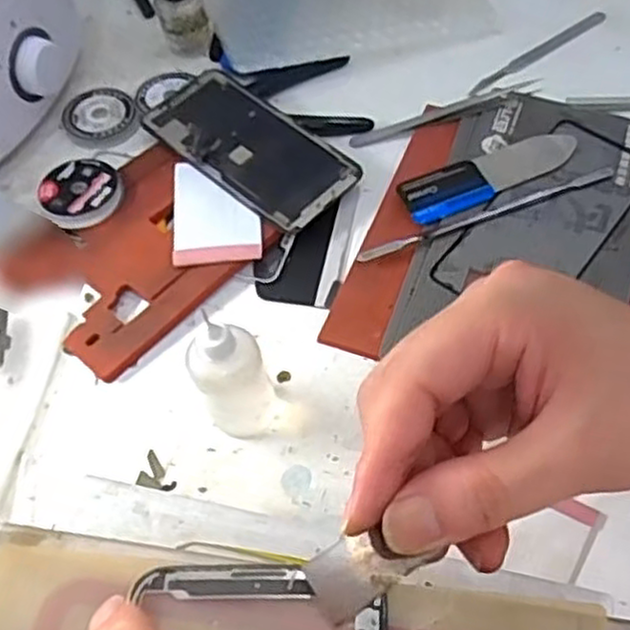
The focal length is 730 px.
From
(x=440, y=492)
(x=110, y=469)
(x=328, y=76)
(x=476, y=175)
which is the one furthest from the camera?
(x=328, y=76)

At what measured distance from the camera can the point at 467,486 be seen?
19.3 cm

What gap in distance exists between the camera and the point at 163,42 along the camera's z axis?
1.826 feet

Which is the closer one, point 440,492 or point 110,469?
point 440,492

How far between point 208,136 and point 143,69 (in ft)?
0.363

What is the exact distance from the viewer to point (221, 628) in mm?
195

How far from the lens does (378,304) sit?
42.0 cm

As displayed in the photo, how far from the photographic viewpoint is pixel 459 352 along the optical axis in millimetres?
199

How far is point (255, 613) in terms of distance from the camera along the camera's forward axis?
0.196 metres

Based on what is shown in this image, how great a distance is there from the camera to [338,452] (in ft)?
1.248

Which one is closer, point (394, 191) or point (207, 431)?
point (207, 431)

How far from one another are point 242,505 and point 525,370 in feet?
0.692

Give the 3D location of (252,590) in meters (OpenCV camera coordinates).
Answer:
(-0.016, 0.075, 0.198)

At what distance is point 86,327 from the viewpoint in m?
0.427

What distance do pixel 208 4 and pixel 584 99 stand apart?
26.2 centimetres

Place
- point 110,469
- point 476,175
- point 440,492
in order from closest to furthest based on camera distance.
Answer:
point 440,492 → point 110,469 → point 476,175

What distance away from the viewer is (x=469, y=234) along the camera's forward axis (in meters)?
0.432

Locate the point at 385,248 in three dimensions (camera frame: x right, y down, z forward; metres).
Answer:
(0.043, -0.038, 0.430)

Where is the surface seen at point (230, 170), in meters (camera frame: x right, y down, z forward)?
(-0.048, -0.087, 0.468)

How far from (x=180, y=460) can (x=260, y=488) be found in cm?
4.5

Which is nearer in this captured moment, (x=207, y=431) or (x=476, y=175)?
(x=207, y=431)

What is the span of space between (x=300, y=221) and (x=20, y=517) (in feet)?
0.708

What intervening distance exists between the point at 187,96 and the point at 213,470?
256mm
